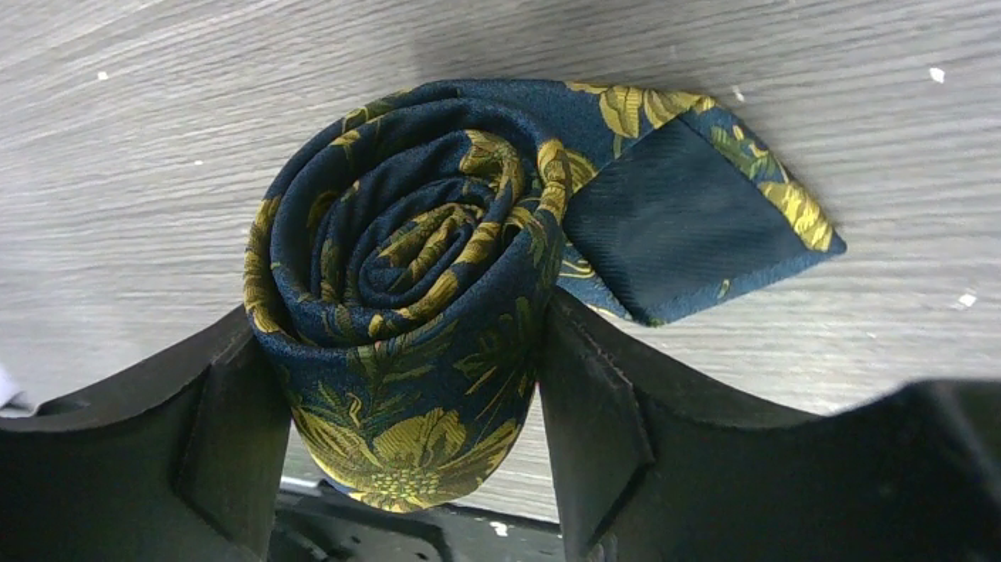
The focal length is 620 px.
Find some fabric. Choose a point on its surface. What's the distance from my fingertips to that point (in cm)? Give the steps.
Where the fingertips would meet: pixel (415, 299), depth ≈ 14.9 cm
Fabric: pixel (486, 192), depth ≈ 13.2 cm
Forward = object depth - fingertip depth = 13.2 - 14.9 = -1.7 cm
Right of the fingertips ≈ 1.5 cm
Down from the fingertips ≈ -2.5 cm
Distance = √(forward² + right² + down²) = √((-1.7)² + 1.5² + (-2.5)²) = 3.4 cm
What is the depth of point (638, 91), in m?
0.137
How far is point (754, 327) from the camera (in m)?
0.165
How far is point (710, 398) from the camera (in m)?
0.079
